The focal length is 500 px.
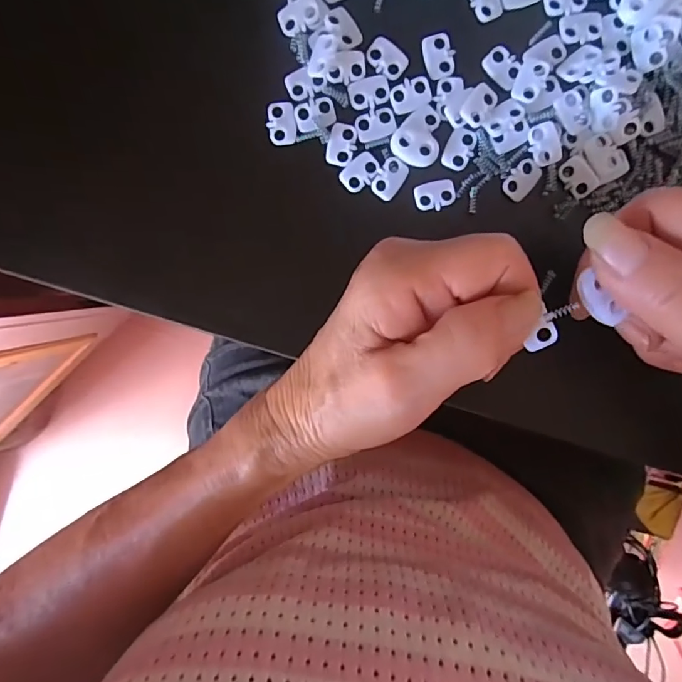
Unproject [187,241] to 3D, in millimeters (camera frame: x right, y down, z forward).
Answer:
(-127, -82, 417)

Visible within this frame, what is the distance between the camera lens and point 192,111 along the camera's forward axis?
39.5 cm

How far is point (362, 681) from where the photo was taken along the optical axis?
0.167 metres

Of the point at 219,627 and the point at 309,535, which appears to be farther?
the point at 309,535

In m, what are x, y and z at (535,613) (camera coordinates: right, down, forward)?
(0.088, 0.124, 0.221)

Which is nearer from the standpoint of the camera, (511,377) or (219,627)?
(219,627)

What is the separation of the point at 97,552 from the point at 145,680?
0.219ft

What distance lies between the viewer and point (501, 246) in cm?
16.9

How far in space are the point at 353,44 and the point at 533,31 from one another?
8.2 centimetres

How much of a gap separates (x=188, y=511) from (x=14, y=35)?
300 millimetres

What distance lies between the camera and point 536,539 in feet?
1.051

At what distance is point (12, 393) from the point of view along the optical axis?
0.798 metres

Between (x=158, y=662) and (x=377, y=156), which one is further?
(x=377, y=156)

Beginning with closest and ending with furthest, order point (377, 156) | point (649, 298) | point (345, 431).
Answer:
point (649, 298) < point (345, 431) < point (377, 156)

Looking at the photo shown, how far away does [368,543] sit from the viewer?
0.247 metres

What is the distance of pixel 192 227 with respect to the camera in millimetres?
418

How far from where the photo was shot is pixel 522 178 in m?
0.233

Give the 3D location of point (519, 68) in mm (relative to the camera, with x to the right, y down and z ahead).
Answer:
(81, -123, 228)

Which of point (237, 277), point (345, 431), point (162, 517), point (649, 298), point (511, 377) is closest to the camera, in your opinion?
point (649, 298)

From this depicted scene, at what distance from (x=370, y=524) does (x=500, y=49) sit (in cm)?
23.9

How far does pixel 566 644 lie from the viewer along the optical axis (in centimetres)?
20.2

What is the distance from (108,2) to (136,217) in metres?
0.138

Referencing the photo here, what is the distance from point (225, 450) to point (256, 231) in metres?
0.281
